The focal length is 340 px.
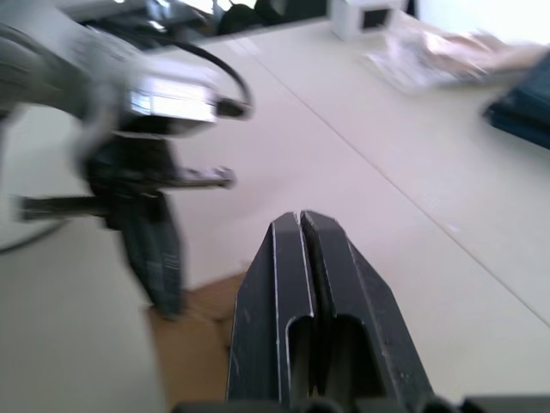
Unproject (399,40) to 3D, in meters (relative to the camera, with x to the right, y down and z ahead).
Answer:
(0.217, -0.284, 0.572)

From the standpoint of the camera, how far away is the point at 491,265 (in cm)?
29.2

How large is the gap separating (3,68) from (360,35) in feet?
1.92

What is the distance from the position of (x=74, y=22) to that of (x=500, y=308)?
0.38 metres

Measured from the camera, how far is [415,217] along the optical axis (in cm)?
33.2

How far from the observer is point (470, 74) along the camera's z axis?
19.33 inches

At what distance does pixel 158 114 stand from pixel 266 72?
41.3 cm

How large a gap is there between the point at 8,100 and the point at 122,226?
10.9 centimetres

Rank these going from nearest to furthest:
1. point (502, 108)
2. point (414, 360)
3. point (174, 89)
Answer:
point (414, 360) < point (174, 89) < point (502, 108)

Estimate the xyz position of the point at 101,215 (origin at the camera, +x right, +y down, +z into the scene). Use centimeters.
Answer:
(-10.6, 0.7, 20.5)

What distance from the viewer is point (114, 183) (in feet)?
0.62

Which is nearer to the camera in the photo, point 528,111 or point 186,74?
point 186,74

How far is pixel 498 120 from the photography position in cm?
42.4

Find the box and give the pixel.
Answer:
(195, 345)

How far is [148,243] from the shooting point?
0.598ft

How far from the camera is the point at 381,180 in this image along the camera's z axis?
36.9 cm

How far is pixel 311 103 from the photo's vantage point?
0.48m

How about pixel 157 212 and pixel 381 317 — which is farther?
pixel 157 212
